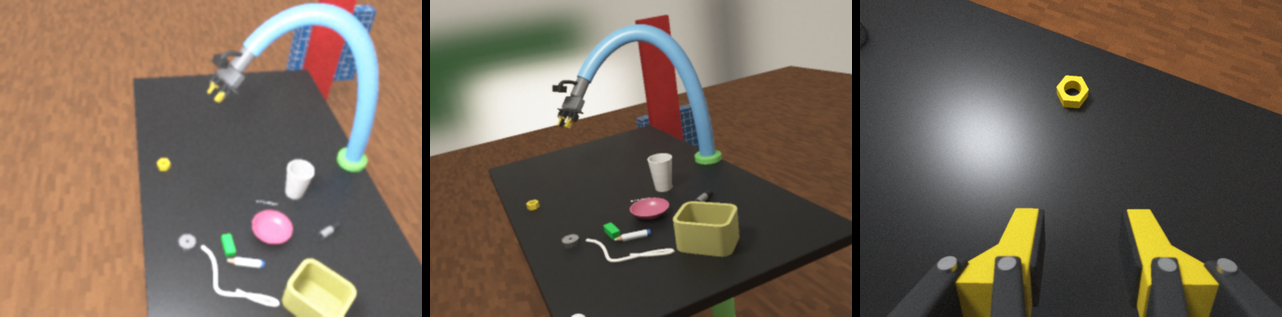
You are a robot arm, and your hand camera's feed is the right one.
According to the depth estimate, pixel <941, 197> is 31.3 cm from the camera.
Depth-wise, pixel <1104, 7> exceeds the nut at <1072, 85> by 114.3 cm.
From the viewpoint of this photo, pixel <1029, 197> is 31.4 cm away.
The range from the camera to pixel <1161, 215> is 31.1 cm.
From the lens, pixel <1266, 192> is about 32.0 cm away.
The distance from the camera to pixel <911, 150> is 32.8 cm.
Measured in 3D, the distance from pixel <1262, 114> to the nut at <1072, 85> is 23.0 cm.
